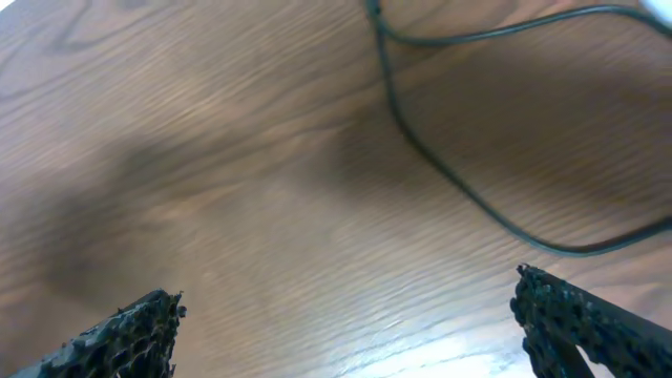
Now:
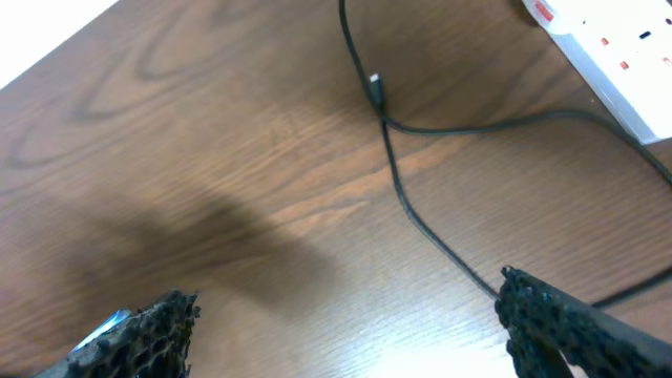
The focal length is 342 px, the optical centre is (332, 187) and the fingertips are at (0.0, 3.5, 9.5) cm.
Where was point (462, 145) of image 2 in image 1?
[470, 53]
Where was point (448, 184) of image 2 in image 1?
[450, 98]
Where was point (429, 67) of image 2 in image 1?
out of view
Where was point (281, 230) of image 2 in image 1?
[260, 154]
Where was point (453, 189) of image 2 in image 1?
[455, 103]
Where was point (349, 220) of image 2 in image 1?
[335, 141]
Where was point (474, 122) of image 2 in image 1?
[484, 27]
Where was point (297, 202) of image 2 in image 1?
[279, 123]
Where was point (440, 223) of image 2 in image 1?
[440, 142]
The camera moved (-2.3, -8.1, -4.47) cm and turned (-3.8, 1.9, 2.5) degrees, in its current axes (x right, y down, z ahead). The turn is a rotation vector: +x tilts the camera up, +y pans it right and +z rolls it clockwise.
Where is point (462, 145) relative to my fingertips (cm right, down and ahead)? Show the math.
Same point in image 1: (470, 53)
Lens distortion: small
Corrected for the turn = (470, 53) rotated by (3.8, -1.9, -2.5) degrees = (454, 22)
Parallax in y = 22 − 145 = -123 px
Pixels from centre = 22 − 187 = -165 px
Depth = (focal length × move down − pixels from centre × move ahead) ÷ parallax = (342 × (-8.1) − (-165) × (-4.47)) ÷ (-123) = (-2770.2 − 737.55) ÷ (-123) = -3507.75 ÷ (-123) = 28.5 cm
Right of the camera = (x − centre x) × depth ÷ focal length = (462 − 332) × 28.5 ÷ 342 = 10.8 cm
Down from the camera = (y − centre y) × depth ÷ focal length = (145 − 187) × 28.5 ÷ 342 = -3.5 cm
From the fingertips = (right, down, depth) − fingertips = (10.8, -3.5, 28.5) − (0.0, 3.5, 9.5) = (10.8, -7.0, 19.0) cm
Between the fingers? no
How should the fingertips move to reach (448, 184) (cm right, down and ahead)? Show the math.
Same point in image 1: (450, 98)
Lens distortion: small
Corrected for the turn = (450, 98) rotated by (3.8, -1.9, -2.5) degrees = (435, 70)
Parallax in y = 70 − 184 = -114 px
Pixels from centre = 70 − 187 = -117 px
Depth = (focal length × move down − pixels from centre × move ahead) ÷ parallax = (342 × (-8.1) − (-117) × (-4.47)) ÷ (-114) = (-2770.2 − 522.99) ÷ (-114) = -3293.19 ÷ (-114) = 28.9 cm
Right of the camera = (x − centre x) × depth ÷ focal length = (448 − 332) × 28.9 ÷ 342 = 9.8 cm
Down from the camera = (y − centre y) × depth ÷ focal length = (184 − 187) × 28.9 ÷ 342 = -0.3 cm
From the fingertips = (right, down, depth) − fingertips = (9.8, -0.3, 28.9) − (0.0, 3.5, 9.5) = (9.8, -3.8, 19.4) cm
Between the fingers? no
